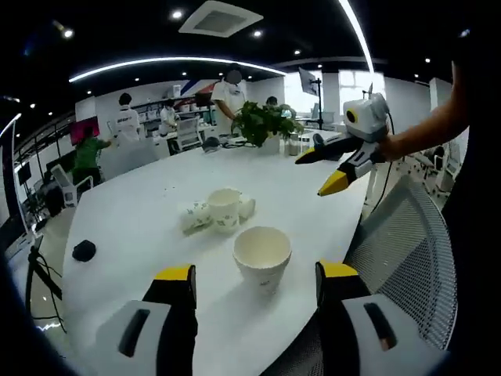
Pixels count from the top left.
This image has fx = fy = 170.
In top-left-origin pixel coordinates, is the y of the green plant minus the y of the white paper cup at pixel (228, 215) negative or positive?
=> negative
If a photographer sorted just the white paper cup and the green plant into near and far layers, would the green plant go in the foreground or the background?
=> the background
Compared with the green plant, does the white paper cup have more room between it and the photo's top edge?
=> yes
